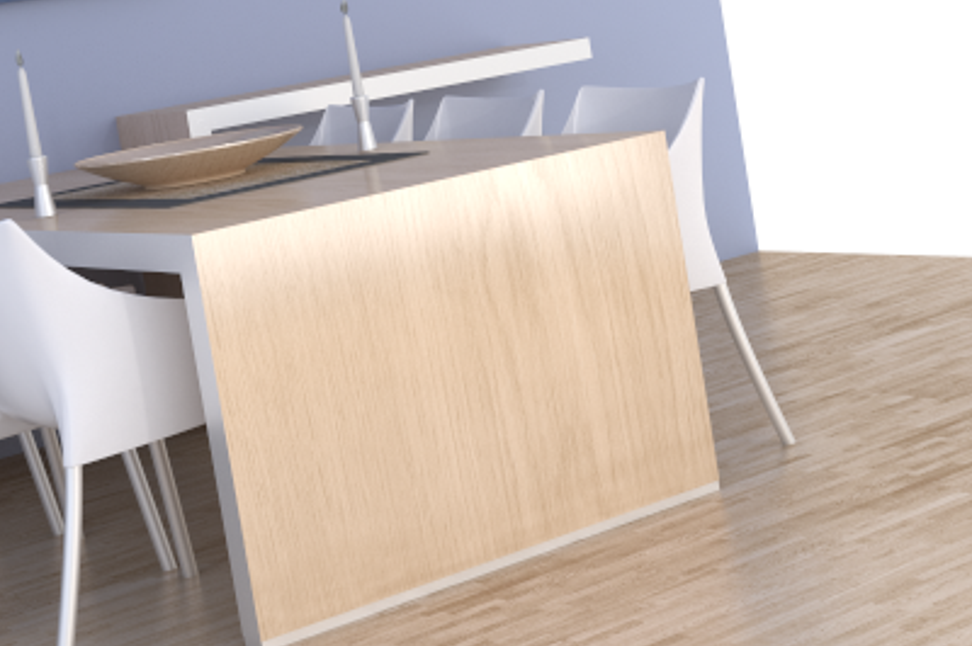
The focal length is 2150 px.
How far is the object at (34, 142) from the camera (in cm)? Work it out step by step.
Edges: (18, 54), (50, 217)
Real span: about 34.0 cm
Apparent span = sqrt((50 - 18)^2 + (217 - 54)^2) = 166 px
Distance = focal length * real span / apparent span = 2150 * 34.0 / 166 = 440.4 cm
